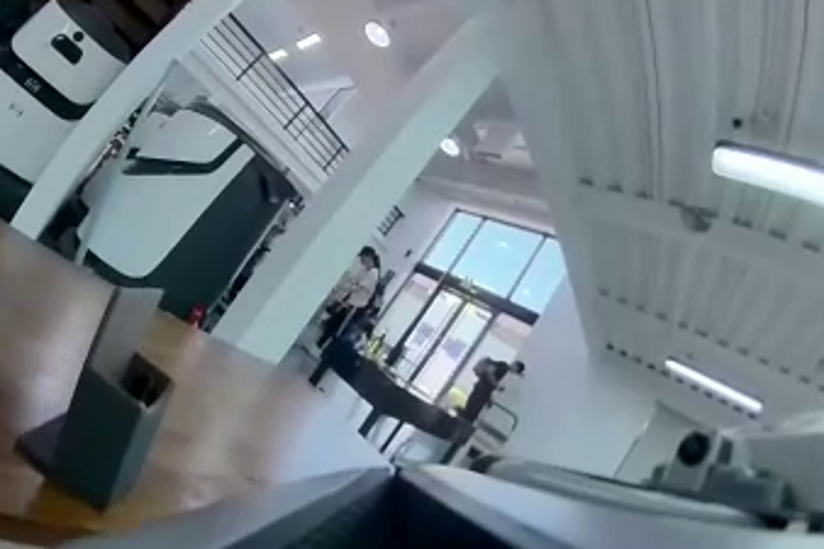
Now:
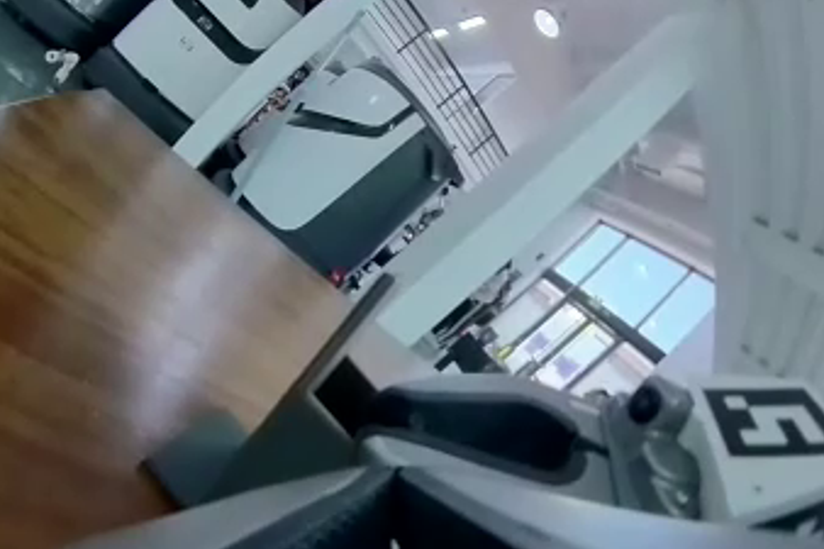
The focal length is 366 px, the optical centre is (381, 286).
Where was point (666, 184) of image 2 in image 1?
[509, 165]
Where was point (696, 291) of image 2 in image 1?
[552, 253]
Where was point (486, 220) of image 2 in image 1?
[320, 233]
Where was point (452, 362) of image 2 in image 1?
[327, 369]
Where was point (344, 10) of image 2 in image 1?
[168, 53]
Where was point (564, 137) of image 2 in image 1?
[380, 145]
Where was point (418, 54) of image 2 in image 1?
[258, 79]
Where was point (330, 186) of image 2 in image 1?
[173, 227]
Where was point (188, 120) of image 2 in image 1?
[27, 184]
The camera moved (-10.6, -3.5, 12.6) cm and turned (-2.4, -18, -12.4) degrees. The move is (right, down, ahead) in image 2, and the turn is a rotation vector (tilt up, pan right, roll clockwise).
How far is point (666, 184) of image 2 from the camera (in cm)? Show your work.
In image 1: (509, 165)
Lens distortion: too large to triangulate
Estimated depth ≈ 537.8 cm
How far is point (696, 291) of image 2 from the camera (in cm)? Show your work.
In image 1: (552, 253)
Lens distortion: too large to triangulate
Estimated depth ≈ 509.2 cm
